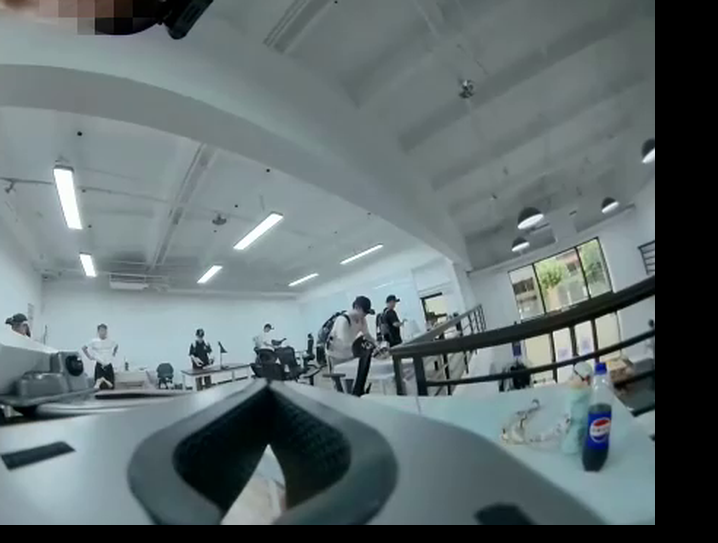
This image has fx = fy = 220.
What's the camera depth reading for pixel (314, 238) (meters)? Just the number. 5.85
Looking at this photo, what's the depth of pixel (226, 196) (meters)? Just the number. 3.48
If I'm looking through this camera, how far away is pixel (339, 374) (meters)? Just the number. 2.23
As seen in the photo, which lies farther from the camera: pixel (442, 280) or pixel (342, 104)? pixel (442, 280)
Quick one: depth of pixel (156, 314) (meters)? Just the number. 4.54
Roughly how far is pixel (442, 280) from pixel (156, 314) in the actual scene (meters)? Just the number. 7.88
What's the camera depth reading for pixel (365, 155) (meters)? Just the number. 1.96
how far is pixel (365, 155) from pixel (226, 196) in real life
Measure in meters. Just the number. 2.58
